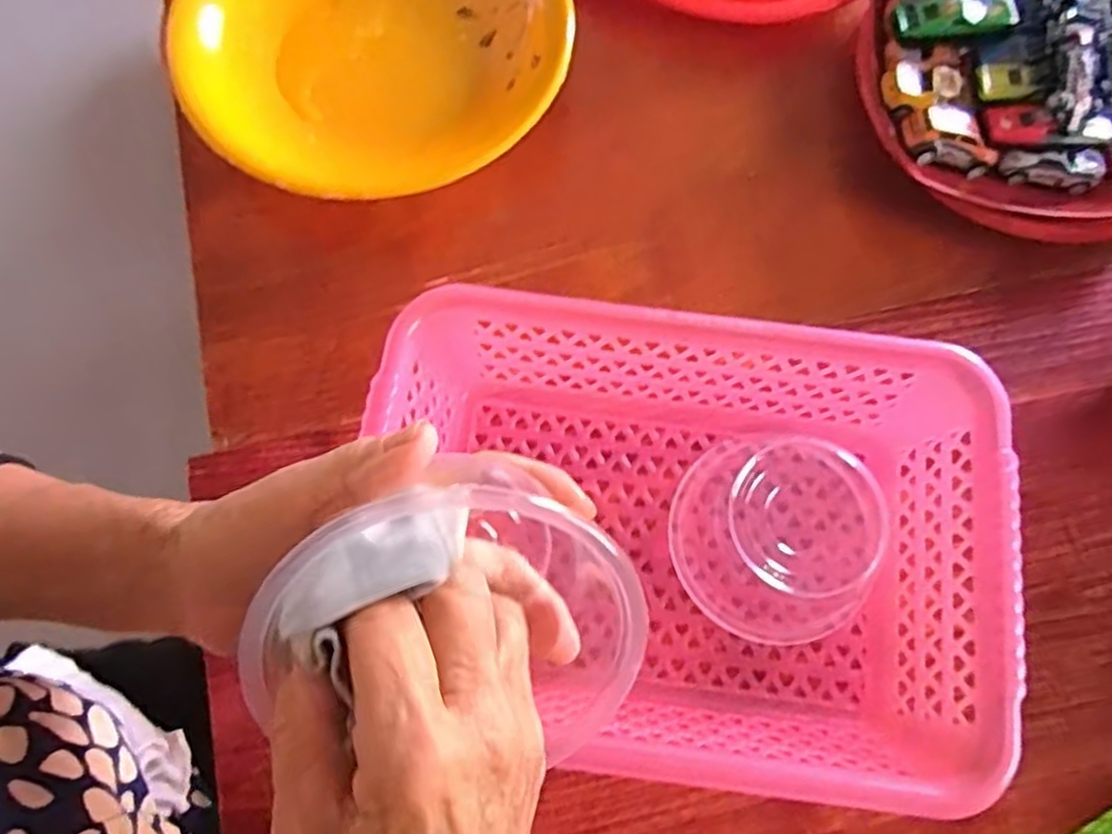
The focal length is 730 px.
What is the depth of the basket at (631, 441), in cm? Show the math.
Edges: (361, 433), (1013, 433)
Actual size ≈ 33.1 cm
Apparent size = 1013 − 361 = 652 px
Distance from the camera = focal length × actual size ÷ apparent size = 730 × 33.1 ÷ 652 = 37.1 cm
